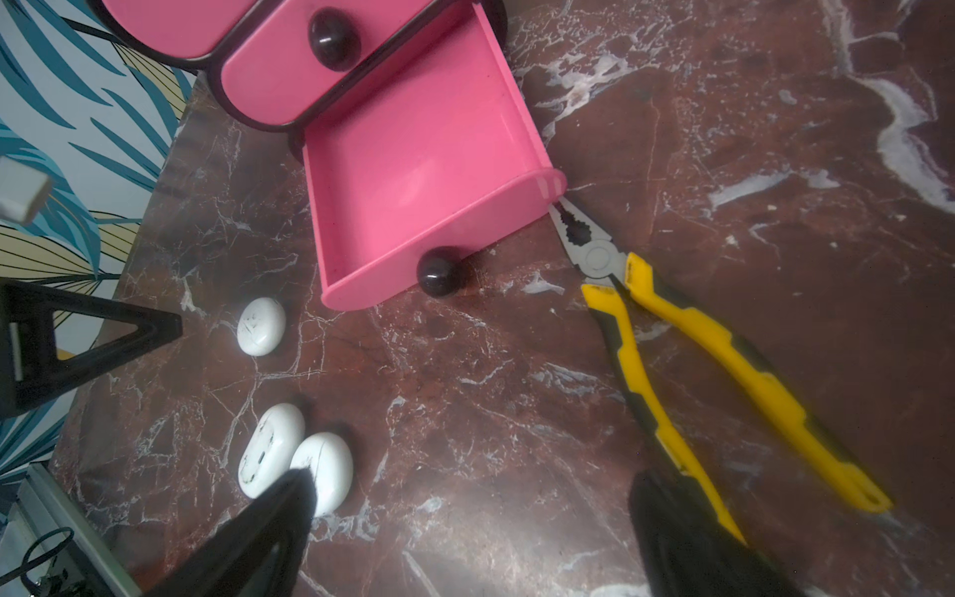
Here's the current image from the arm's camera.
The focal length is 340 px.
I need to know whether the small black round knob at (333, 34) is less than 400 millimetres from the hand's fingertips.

yes

